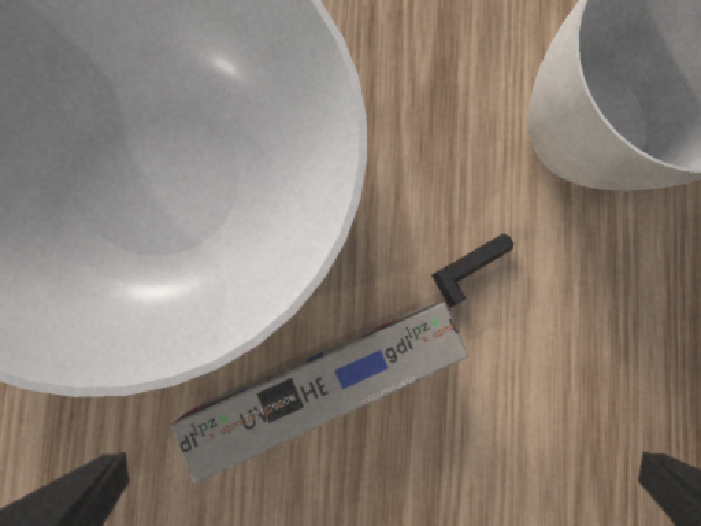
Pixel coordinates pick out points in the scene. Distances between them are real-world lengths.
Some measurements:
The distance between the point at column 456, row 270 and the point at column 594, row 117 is 8.5 cm.
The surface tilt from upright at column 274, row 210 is 55°.
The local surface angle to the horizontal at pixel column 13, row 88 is 45°.
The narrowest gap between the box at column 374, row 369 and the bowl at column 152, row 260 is 2.0 cm.
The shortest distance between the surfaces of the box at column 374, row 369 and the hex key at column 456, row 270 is 0.8 cm.
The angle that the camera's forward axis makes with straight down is 8°.
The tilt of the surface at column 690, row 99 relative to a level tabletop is 75°.
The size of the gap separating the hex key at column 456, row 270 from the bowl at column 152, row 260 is 6.0 cm.
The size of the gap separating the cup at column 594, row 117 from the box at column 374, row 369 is 7.9 cm.
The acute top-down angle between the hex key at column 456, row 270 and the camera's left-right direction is 30°.
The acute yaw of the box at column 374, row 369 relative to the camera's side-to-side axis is 23°.
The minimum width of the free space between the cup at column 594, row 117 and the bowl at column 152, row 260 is 7.6 cm.
